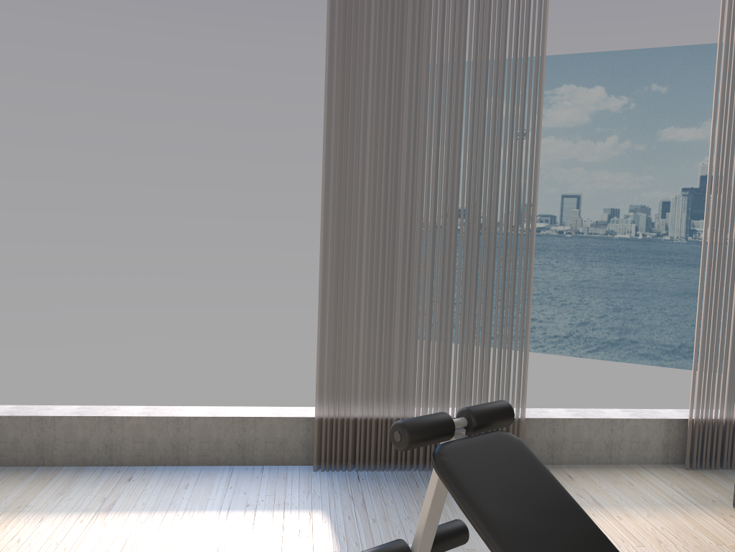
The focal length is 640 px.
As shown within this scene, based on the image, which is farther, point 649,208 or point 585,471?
point 649,208

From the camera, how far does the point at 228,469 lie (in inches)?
128

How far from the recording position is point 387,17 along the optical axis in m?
3.12

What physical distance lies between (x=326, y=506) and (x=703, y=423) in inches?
84.8

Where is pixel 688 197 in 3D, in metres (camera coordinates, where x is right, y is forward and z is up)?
(14.64, 29.01, 3.58)

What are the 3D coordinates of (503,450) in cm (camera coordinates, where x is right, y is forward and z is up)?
(38, 179, -49)

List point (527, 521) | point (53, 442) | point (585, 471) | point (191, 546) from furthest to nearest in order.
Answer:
point (585, 471), point (53, 442), point (191, 546), point (527, 521)

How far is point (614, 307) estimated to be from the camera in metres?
30.6

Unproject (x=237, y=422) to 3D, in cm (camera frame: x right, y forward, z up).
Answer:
(-67, 329, -76)

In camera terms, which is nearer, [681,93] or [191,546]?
[191,546]

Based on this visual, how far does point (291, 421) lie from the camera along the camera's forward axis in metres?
3.32

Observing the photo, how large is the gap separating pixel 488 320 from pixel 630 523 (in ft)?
3.69

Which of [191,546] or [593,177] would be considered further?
[593,177]

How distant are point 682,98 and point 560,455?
30.0m

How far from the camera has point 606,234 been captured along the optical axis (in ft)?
100

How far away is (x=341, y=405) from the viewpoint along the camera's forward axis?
10.7ft

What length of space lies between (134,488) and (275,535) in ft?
2.71

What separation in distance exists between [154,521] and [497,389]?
1763 mm

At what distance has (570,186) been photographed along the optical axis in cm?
3107

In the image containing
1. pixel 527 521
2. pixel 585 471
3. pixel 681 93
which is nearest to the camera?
pixel 527 521

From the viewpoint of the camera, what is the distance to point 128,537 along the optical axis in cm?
253

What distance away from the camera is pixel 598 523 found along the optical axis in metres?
2.81

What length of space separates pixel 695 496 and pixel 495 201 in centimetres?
175
